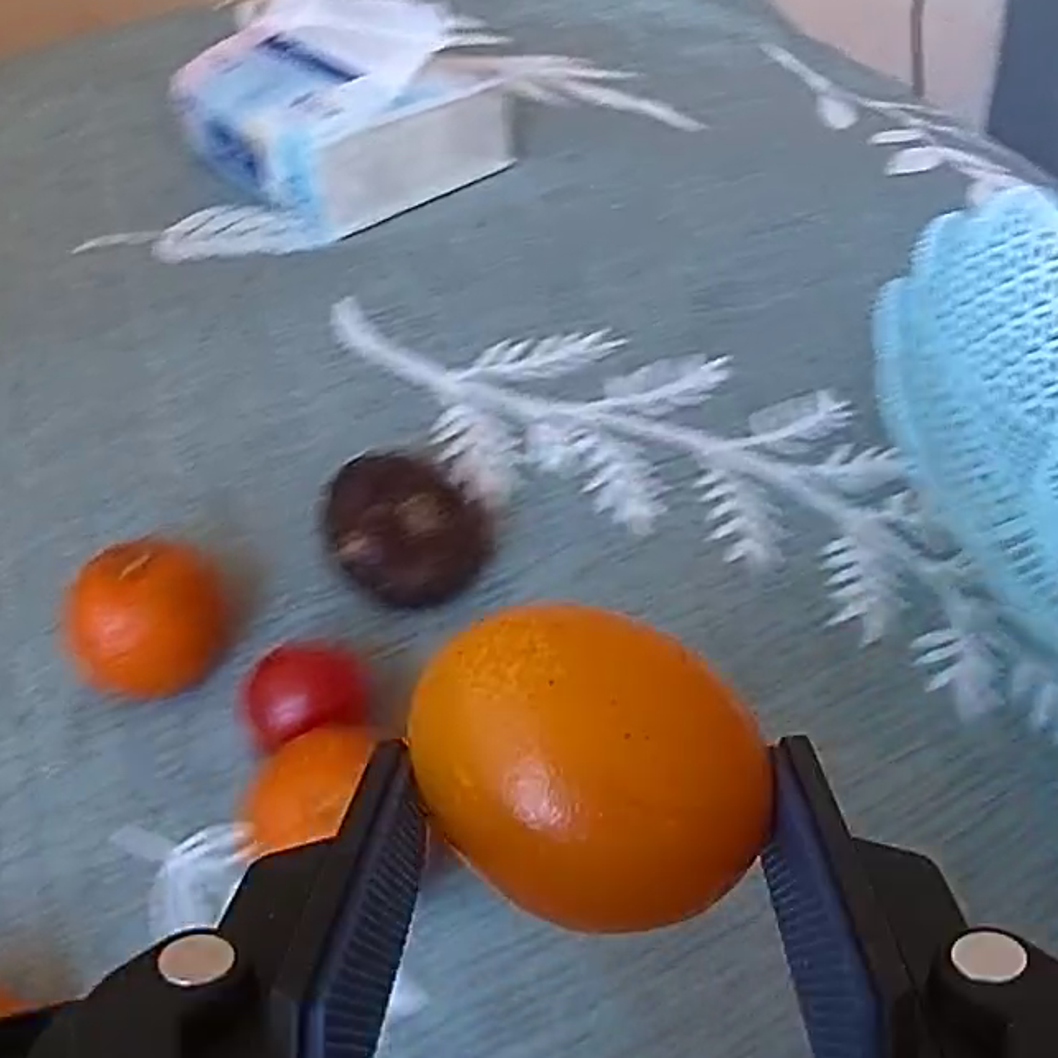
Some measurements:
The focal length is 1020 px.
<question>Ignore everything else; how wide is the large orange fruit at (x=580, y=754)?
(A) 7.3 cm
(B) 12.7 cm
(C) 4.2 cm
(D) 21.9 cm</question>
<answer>C</answer>
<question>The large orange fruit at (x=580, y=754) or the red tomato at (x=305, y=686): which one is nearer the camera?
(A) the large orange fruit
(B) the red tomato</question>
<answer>A</answer>
